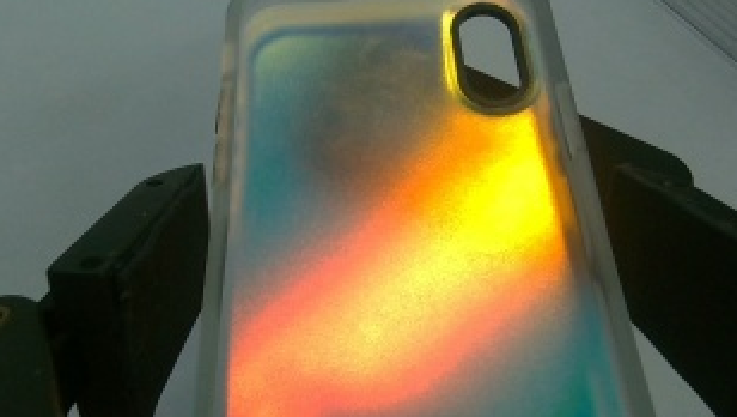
Looking through the camera, the spot at pixel [238, 99] is about 9.6 cm away.
Looking through the camera, the spot at pixel [441, 387] is about 7.7 cm away.
Looking through the camera, the spot at pixel [106, 324] is about 6.7 cm away.
Looking through the camera, the spot at pixel [570, 300] is about 8.1 cm away.
Looking through the camera, the spot at pixel [381, 343] is about 8.0 cm away.
Looking through the camera, the spot at pixel [735, 130] is about 26.4 cm away.
The photo places the spot at pixel [80, 274] at a depth of 6.4 cm.
